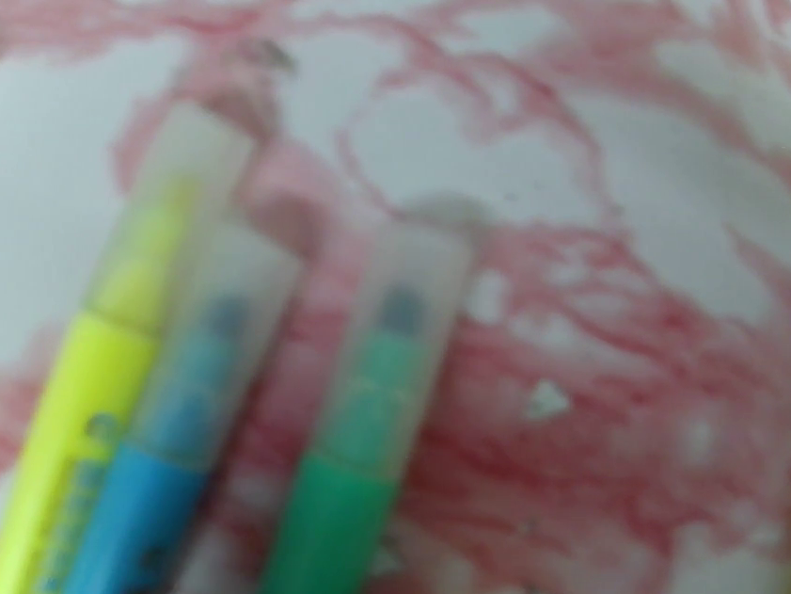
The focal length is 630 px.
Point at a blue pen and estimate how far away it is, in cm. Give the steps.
Position in the image: (246, 272)
Edge pixels: (137, 411), (221, 447)
Size in the image = √((221 - 137)² + (447 - 411)²) = 91 px
True size ≈ 1.4 cm
Depth = focal length × true size / size in the image = 630 × 1.4 / 91 = 9.7 cm
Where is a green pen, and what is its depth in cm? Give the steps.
Position in the image: (351, 470)
Edge pixels: (283, 515), (376, 548)
Size in the image = √((376 - 283)² + (548 - 515)²) = 99 px
True size ≈ 1.5 cm
Depth = focal length × true size / size in the image = 630 × 1.5 / 99 = 9.5 cm
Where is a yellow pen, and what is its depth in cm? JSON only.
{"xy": [197, 162], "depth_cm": 9.8}
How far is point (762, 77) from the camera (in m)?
0.09
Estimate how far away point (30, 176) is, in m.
0.11
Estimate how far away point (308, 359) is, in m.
0.10
